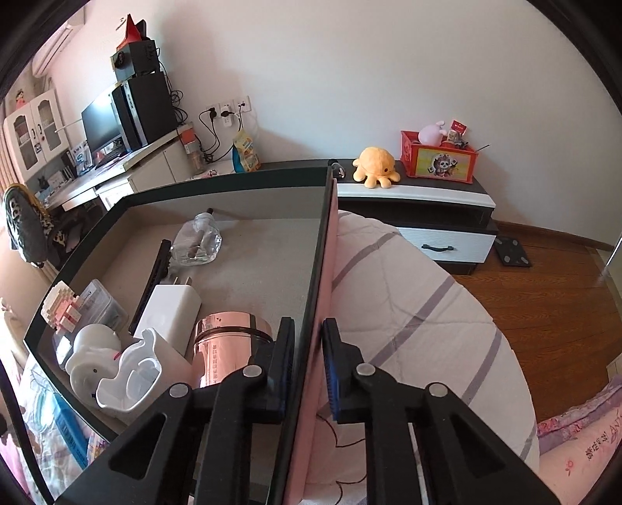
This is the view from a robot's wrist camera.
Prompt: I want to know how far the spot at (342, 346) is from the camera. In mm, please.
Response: Roughly 90 mm from the viewpoint.

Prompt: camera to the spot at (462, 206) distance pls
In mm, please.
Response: 792 mm, roughly.

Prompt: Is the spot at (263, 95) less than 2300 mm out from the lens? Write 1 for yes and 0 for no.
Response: 1

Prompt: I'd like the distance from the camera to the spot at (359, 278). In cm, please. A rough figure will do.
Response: Around 18 cm.

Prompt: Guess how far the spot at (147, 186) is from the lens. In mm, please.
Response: It's roughly 857 mm from the lens.

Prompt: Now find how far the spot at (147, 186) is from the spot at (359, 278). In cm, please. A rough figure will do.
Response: ~107 cm

